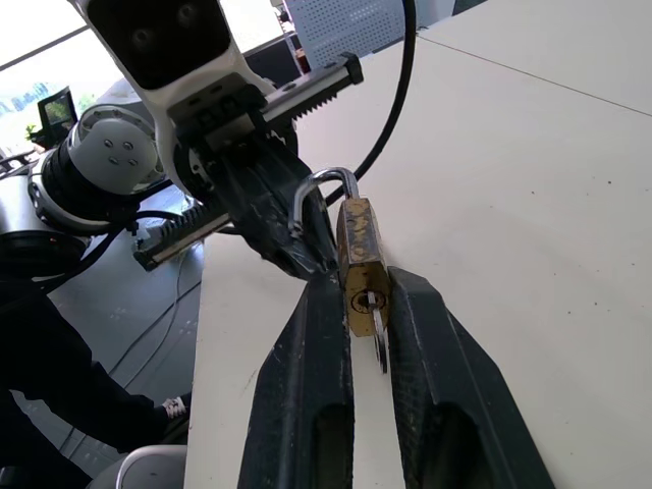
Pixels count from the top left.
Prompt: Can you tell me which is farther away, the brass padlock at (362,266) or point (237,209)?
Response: point (237,209)

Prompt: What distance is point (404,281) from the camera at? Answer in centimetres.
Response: 8.6 cm

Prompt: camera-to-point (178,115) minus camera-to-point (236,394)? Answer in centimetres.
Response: -8.9 cm

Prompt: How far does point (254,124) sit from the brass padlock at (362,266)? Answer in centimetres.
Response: 9.2 cm

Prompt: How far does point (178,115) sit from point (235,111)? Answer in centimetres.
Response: 2.3 cm

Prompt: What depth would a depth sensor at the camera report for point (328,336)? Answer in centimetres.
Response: 6.8 cm

